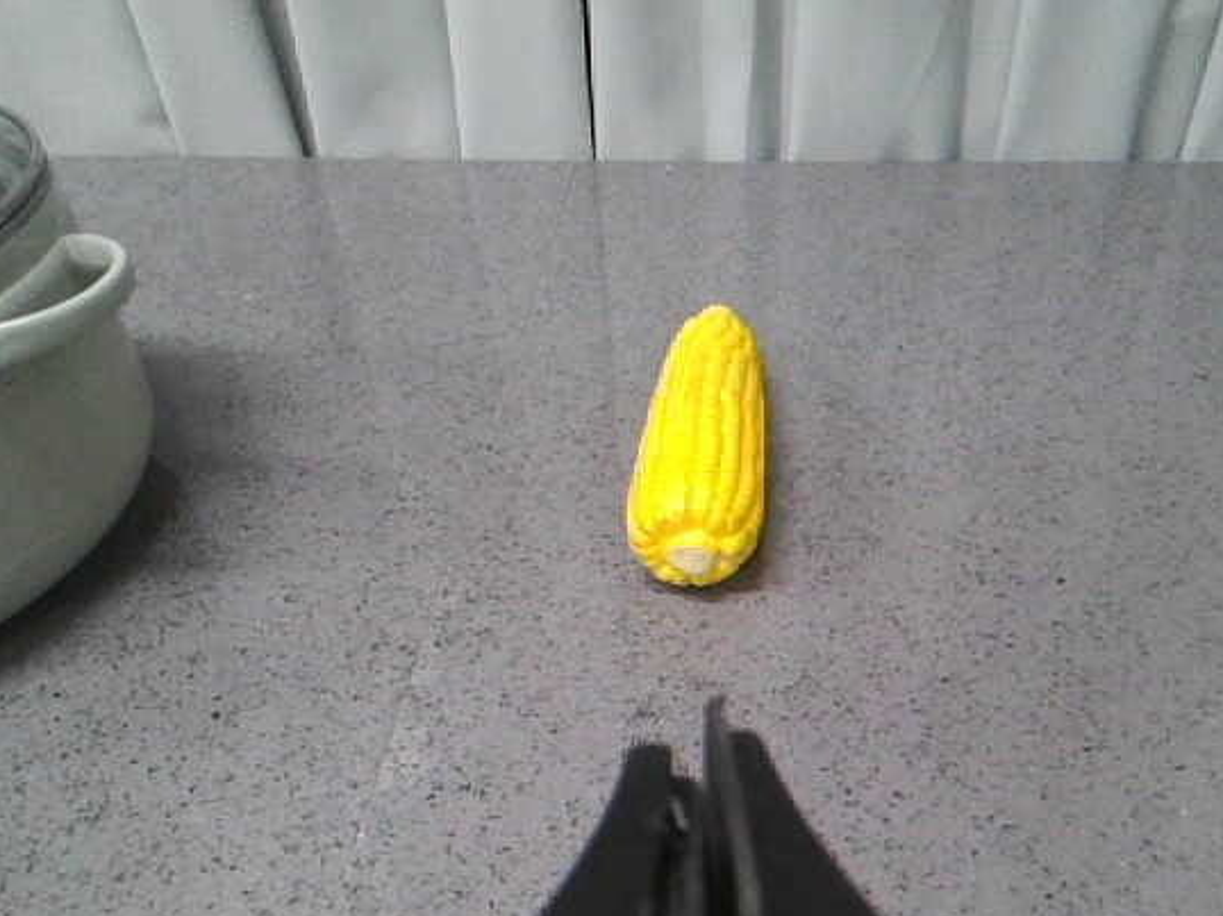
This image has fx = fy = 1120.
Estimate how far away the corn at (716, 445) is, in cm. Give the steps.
Actual size ≈ 4.9 cm
Edge pixels: (639, 443), (764, 447)
Size in pixels = √((764 - 639)² + (447 - 443)²) = 125 px
Distance = focal length · actual size / size in pixels = 1120 · 4.9 / 125 = 43.9 cm
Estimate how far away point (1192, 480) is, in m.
0.472
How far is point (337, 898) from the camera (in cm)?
32.6
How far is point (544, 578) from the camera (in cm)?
43.2
